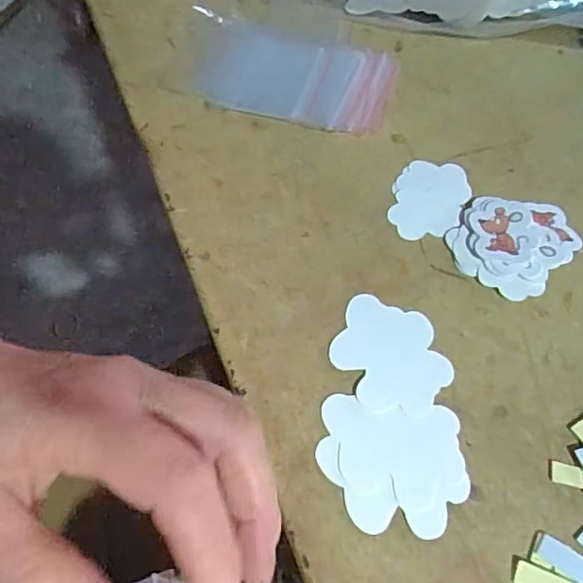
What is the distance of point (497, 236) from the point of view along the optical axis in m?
0.29

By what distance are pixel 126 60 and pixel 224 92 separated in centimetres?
7.4

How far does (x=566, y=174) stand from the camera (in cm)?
32.9

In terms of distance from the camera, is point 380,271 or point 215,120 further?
point 215,120

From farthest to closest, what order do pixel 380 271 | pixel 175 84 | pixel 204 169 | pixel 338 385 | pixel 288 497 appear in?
pixel 175 84 > pixel 204 169 > pixel 380 271 > pixel 338 385 > pixel 288 497

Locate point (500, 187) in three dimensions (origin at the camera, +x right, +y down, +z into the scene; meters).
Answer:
(0.123, -0.061, 0.321)

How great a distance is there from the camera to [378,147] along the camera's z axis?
1.100 feet

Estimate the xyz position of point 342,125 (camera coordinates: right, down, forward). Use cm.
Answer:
(3.2, -10.3, 33.8)

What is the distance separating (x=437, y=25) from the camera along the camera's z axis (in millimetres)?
386

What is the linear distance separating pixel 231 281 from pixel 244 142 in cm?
9.8

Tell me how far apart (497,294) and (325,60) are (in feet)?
0.66

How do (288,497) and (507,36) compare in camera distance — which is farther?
(507,36)

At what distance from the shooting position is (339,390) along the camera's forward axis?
25.8cm

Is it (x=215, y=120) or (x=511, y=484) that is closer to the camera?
(x=511, y=484)

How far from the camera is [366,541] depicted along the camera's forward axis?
0.23m

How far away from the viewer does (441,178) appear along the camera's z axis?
1.056 ft

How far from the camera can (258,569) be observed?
180mm

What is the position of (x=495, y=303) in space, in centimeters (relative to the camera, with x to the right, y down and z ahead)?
(10.6, 0.6, 28.2)

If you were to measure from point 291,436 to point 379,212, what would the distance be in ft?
0.45

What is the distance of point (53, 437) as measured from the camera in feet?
0.55

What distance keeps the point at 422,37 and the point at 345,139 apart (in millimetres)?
116

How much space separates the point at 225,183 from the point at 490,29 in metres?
0.22

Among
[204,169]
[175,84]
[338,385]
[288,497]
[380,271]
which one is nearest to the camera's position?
[288,497]
